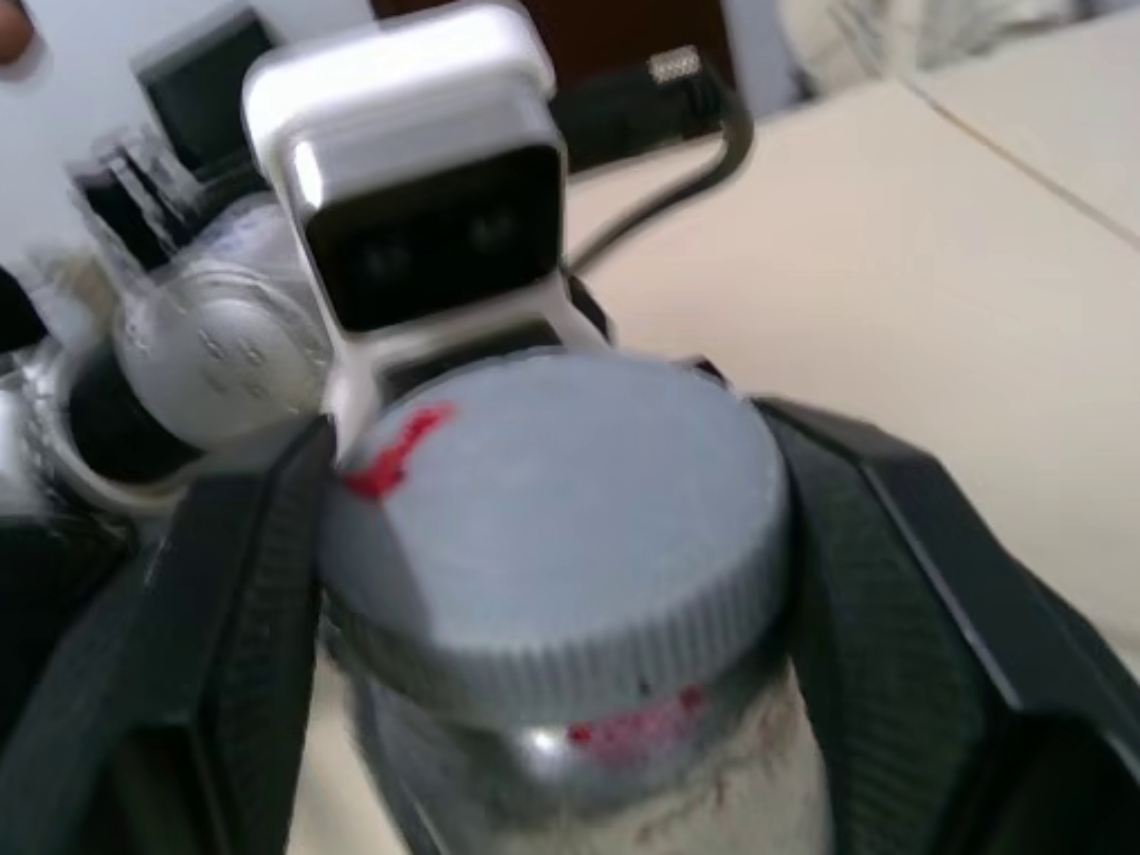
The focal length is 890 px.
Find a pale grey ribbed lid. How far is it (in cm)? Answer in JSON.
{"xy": [557, 530], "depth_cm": 8.1}
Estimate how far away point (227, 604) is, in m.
0.064
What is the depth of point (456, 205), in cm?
13.2
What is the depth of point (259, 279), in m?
0.234
